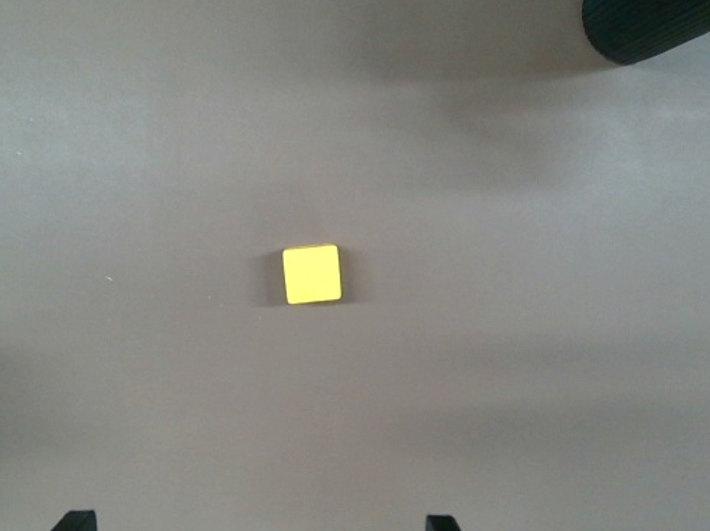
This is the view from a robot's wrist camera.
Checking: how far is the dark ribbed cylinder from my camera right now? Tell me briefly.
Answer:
Depth: 43.7 centimetres.
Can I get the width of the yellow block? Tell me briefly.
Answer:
About 4.8 centimetres.
